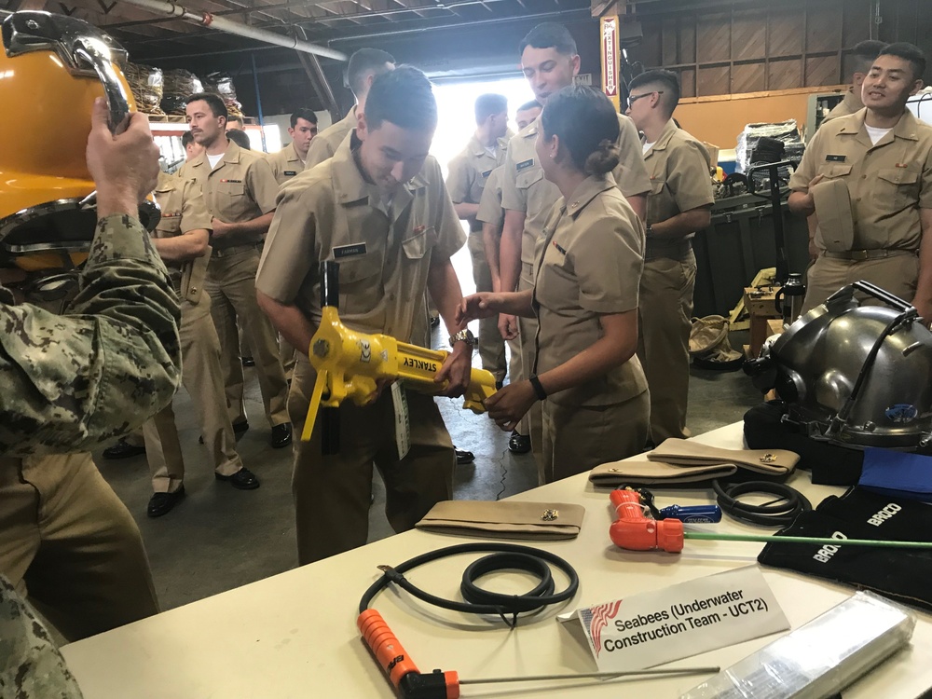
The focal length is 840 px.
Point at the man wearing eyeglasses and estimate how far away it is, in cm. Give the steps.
Position in the image: (669, 246)
Opposite edges: (666, 73), (669, 436)
Size in the image = sqrt((669 - 666)^2 + (436 - 73)^2) = 363 px
Physical size ≈ 167.6 cm
Distance = focal length * physical size / size in the image = 840 * 167.6 / 363 = 387.8 cm
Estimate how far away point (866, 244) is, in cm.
357.1
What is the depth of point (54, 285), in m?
1.76
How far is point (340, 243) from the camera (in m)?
2.35
